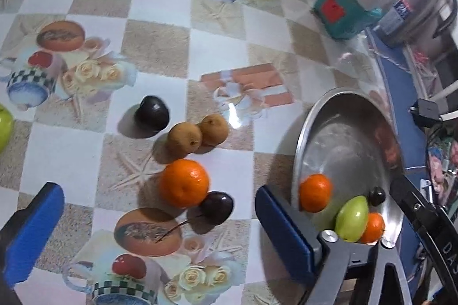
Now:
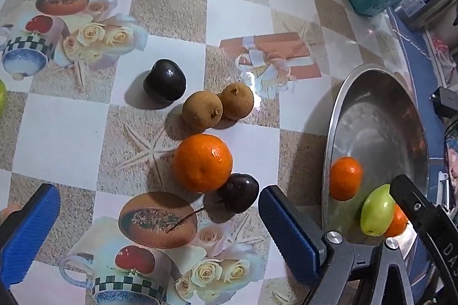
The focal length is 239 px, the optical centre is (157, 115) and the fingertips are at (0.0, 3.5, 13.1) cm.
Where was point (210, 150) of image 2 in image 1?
[190, 172]
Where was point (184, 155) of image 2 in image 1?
[169, 176]
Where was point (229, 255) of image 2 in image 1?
[211, 262]
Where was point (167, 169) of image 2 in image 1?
[155, 188]
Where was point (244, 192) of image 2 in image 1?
[221, 207]
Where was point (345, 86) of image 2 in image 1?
[314, 110]
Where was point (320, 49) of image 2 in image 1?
[294, 77]
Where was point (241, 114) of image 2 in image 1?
[218, 141]
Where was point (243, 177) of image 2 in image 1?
[219, 194]
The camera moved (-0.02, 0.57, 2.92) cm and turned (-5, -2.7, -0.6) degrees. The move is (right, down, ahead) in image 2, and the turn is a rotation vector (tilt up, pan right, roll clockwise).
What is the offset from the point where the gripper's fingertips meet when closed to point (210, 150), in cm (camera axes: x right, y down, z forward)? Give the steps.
Same point in image 1: (190, 172)
Lens distortion: too large to triangulate
Estimated depth ≈ 13.4 cm
Right of the camera = (x - centre x) * depth / focal length = (210 - 157) * 13.4 / 239 = 3.0 cm
Down from the camera = (y - centre y) * depth / focal length = (150 - 115) * 13.4 / 239 = 2.0 cm
Offset = (right, down, depth) - fingertips = (3.0, 2.0, 13.4) - (0.0, 3.5, 13.1) = (3.0, -1.5, 0.3) cm
Between the fingers? maybe
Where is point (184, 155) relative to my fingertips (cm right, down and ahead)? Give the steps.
Same point in image 1: (169, 176)
Lens distortion: small
Corrected for the turn = (169, 176) rotated by (5, 2.7, 0.6) degrees = (179, 155)
Disparity in x = 179 - 184 = -5 px, too small to triangulate
Estimated depth ≈ 13.7 cm
Right of the camera = (x - centre x) * depth / focal length = (184 - 157) * 13.7 / 239 = 1.5 cm
Down from the camera = (y - centre y) * depth / focal length = (155 - 115) * 13.7 / 239 = 2.3 cm
Offset = (right, down, depth) - fingertips = (1.5, 2.3, 13.7) - (0.0, 3.5, 13.1) = (1.5, -1.2, 0.6) cm
Between the fingers? maybe
